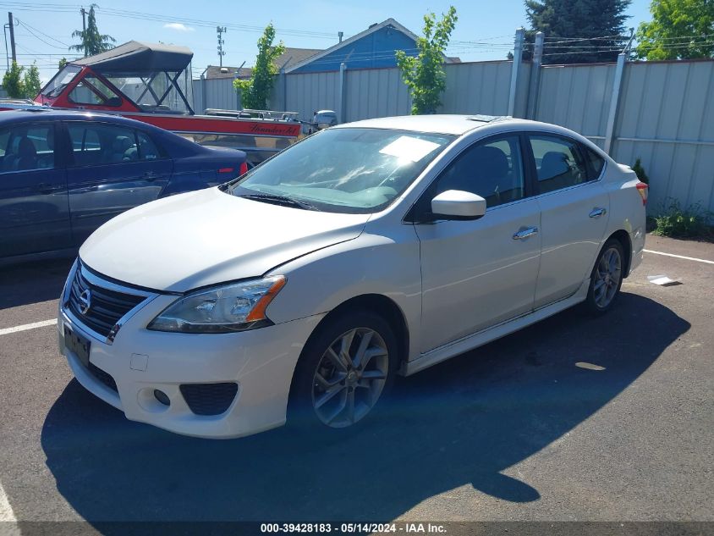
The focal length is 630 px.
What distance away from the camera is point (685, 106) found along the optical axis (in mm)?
9988

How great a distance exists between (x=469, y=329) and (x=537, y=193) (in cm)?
117

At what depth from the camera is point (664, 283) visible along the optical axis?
22.3ft

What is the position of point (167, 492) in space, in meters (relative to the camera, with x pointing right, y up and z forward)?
(-0.88, -1.04, 2.95)

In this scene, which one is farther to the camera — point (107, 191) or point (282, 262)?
point (107, 191)

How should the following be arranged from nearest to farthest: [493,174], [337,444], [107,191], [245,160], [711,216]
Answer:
[337,444], [493,174], [107,191], [245,160], [711,216]

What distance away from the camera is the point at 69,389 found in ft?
12.6

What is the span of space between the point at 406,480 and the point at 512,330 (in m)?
1.64

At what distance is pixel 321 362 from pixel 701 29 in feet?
131

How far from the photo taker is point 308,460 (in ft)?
10.7

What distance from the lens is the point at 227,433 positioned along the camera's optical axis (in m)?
2.88

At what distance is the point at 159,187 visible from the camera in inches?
260

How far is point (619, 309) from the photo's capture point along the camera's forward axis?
5.82 metres

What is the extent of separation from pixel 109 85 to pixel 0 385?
826 centimetres

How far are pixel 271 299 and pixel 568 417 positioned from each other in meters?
2.03

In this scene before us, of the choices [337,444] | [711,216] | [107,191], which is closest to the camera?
[337,444]

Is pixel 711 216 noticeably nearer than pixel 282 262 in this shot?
No

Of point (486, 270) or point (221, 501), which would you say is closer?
point (221, 501)

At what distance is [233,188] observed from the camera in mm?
4376

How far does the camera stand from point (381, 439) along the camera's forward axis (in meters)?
3.47

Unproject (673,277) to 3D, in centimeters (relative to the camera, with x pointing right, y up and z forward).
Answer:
(357, -10, 714)

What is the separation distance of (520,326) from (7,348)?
360cm

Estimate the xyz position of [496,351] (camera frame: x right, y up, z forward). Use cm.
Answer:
(104, -63, 474)
